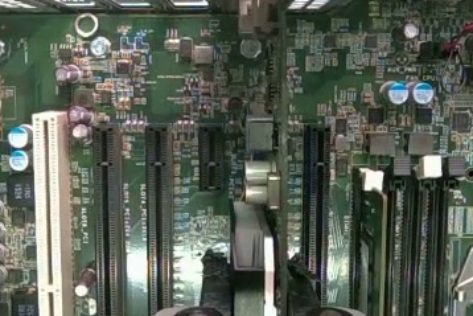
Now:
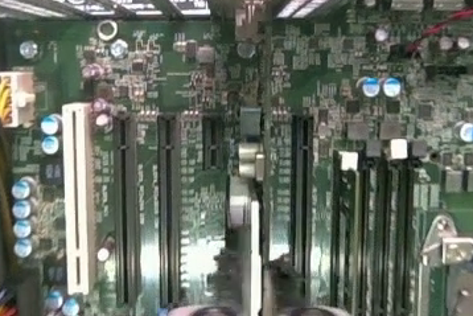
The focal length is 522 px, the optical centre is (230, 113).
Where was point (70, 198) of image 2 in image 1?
[42, 224]
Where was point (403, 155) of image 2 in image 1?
[437, 173]
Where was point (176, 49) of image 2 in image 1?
[168, 48]
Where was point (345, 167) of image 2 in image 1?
[368, 187]
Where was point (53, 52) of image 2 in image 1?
[23, 51]
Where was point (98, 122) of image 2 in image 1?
[75, 133]
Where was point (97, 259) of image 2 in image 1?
[74, 294]
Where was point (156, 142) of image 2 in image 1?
[144, 156]
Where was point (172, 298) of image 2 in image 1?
out of view
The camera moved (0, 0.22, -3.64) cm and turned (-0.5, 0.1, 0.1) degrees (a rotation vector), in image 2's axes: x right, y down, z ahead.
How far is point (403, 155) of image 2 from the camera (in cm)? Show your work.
In image 1: (437, 173)
Lens distortion: small
Without the rotation = (437, 173) rotated by (0.5, -0.1, -0.1) degrees = (436, 168)
Disparity in x = 436 - 403 = 33 px
Pixels from centre = 436 - 230 = 206 px
Depth = (focal length * move right - pixels from centre * move ahead) / disparity = (522 * 0 - 206 * (-3.64)) / 33 = (0 - (-749.84)) / 33 = 749.84 / 33 = 22.7 cm
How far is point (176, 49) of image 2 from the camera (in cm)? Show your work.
In image 1: (168, 48)
Lens distortion: small
Without the rotation = (168, 48) rotated by (0.5, -0.1, -0.1) degrees = (167, 43)
Disparity in x = 167 - 176 = -9 px, too small to triangulate
Depth ≈ 23.8 cm
